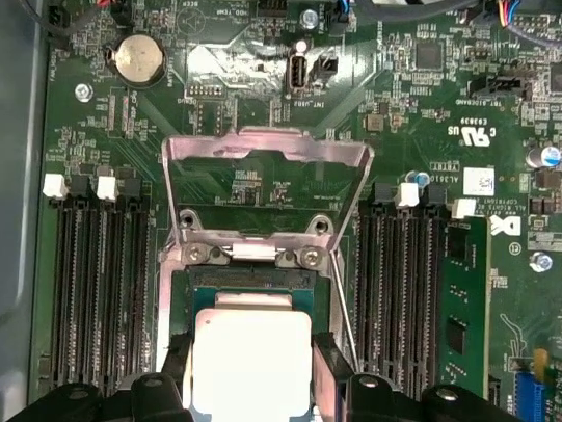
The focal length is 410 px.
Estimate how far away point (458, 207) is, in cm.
15.2
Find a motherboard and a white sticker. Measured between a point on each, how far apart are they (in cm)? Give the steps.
Motherboard: at (448, 242), depth ≈ 16.2 cm
White sticker: at (477, 178), depth ≈ 17.3 cm
Difference across the image ≈ 3.1 cm
Depth difference = 17.3 − 16.2 = 1.1 cm
Distance = √(difference across the image² + depth difference²) = √(3.1² + 1.1²) = 3.3 cm
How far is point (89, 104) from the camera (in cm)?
17.5
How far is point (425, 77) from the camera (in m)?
0.175
